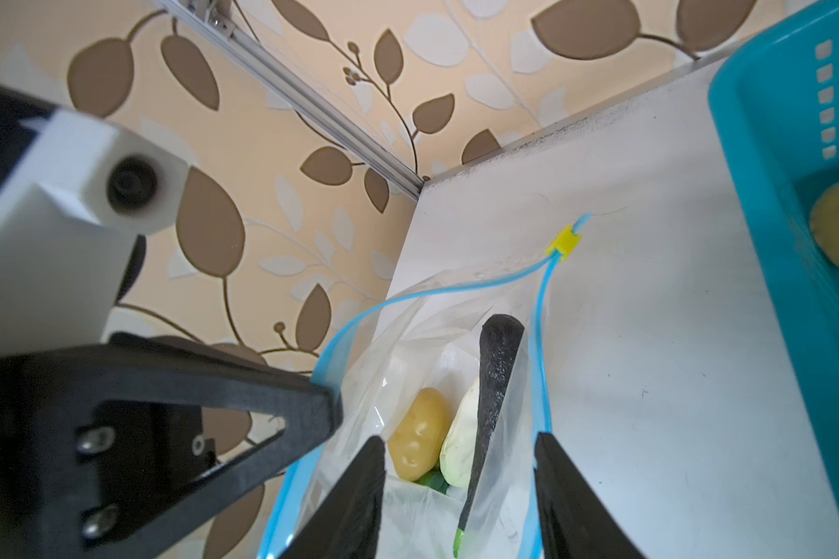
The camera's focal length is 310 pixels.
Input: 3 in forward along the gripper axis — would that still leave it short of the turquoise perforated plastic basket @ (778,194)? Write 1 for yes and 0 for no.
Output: 1
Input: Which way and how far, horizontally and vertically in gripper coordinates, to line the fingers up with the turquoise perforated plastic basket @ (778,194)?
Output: right by 6.2 in, then up by 2.0 in
